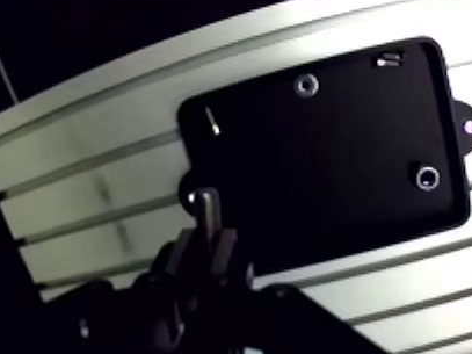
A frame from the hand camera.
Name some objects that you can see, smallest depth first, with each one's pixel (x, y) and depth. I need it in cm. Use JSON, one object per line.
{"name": "small metal screw", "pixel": [306, 86], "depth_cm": 32.1}
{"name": "small metal screw", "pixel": [427, 178], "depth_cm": 33.0}
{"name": "black plastic tray", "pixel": [354, 152], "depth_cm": 33.3}

